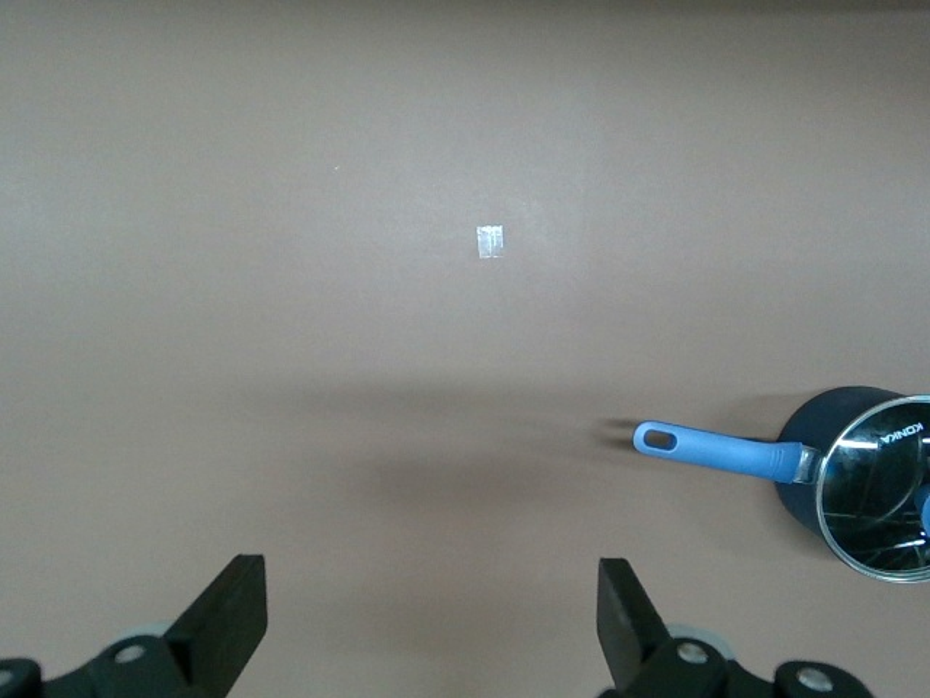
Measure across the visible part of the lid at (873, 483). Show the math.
Real size ≈ 15.2 cm
Endpoints: (873, 409), (873, 575)
Size in the image = 575 − 409 = 166 px
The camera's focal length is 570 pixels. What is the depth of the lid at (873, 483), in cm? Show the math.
Distance from the camera = focal length × real size ÷ size in the image = 570 × 15.2 ÷ 166 = 52.2 cm
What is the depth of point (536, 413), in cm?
56.2
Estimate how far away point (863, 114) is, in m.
0.524
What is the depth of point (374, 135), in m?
0.528
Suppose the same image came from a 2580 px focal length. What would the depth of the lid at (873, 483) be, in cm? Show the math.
Distance from the camera = focal length × real size ÷ size in the image = 2580 × 15.2 ÷ 166 = 236.2 cm
